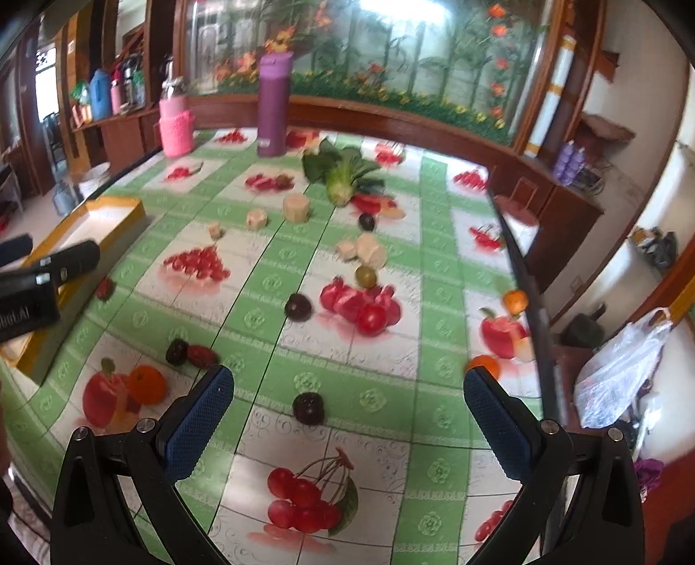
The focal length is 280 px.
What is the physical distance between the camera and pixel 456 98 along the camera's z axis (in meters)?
1.022

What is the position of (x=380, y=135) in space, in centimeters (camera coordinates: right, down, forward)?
(15.1, -68.5, 114.1)

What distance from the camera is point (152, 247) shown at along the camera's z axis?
29.9cm

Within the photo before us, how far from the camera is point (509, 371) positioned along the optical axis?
253mm

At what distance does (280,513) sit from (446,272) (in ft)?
1.071

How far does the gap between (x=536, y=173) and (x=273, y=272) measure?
1.339 meters

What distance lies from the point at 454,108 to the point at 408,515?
56.14 inches

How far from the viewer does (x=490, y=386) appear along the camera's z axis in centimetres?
8.6

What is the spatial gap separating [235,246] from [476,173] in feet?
1.684

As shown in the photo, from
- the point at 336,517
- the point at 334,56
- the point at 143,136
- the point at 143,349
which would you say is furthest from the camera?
the point at 143,136

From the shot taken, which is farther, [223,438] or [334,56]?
[334,56]

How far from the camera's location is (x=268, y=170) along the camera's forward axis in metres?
0.469

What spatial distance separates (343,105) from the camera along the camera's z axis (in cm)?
105.4

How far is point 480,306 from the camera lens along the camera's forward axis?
1.028 feet

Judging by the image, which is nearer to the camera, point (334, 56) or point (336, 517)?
point (336, 517)

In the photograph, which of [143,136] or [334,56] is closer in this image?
[334,56]

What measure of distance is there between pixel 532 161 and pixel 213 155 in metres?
1.431

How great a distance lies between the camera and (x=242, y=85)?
1039 millimetres

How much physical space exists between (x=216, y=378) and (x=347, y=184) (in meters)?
0.363

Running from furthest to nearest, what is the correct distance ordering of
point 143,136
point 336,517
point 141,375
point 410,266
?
point 143,136 → point 410,266 → point 141,375 → point 336,517

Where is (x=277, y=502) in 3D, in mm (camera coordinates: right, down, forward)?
(-51, 162, 149)

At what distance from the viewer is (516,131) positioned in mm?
1017

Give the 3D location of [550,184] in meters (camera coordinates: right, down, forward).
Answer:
(0.975, -0.475, 0.991)
